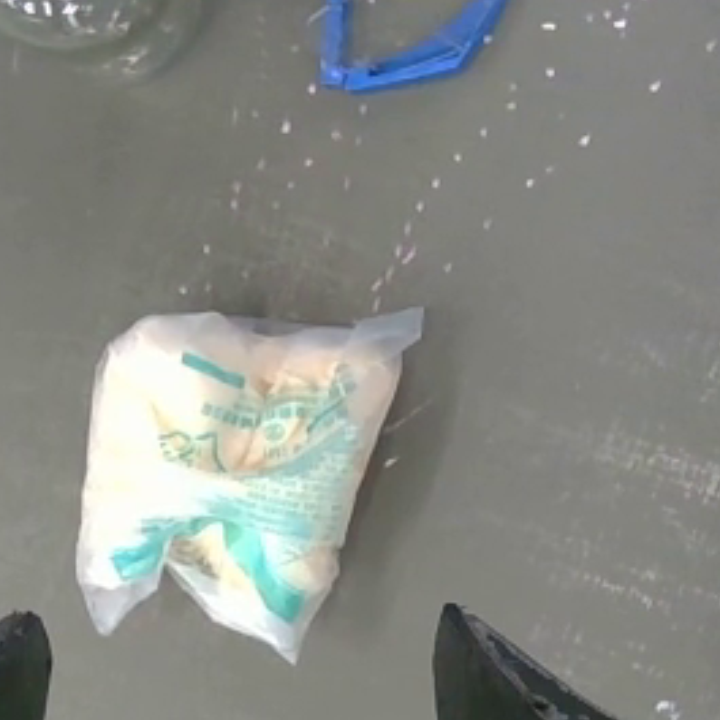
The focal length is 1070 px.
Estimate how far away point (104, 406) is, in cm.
27.1
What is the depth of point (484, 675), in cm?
11.8
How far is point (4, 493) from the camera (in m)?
0.32
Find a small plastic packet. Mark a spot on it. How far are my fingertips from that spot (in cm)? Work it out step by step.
Where the fingertips would meet: at (239, 634), depth: about 14.9 cm
Small plastic packet: at (235, 476), depth: about 26.4 cm
Forward = object depth - fingertip depth = 26.4 - 14.9 = 11.5 cm
Right of the fingertips: about -0.4 cm
Down from the fingertips: about -2.3 cm
Total distance = sqrt(forward^2 + right^2 + down^2) = sqrt(11.5^2 + (-0.4)^2 + (-2.3)^2) = 11.7 cm
